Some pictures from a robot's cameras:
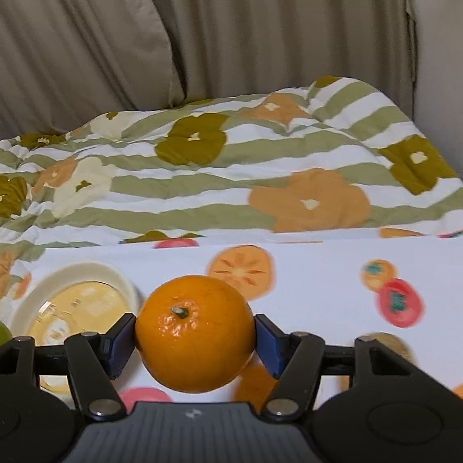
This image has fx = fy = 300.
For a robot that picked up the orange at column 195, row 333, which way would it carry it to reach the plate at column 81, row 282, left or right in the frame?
Left
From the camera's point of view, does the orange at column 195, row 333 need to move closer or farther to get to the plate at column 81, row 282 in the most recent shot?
Farther
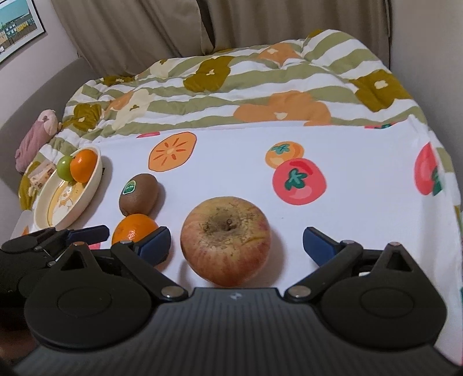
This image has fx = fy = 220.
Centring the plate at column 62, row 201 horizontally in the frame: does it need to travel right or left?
Right
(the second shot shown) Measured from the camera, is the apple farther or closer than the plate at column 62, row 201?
Closer
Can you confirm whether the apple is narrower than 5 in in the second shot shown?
Yes
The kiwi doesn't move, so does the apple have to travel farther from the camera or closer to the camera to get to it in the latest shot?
Farther
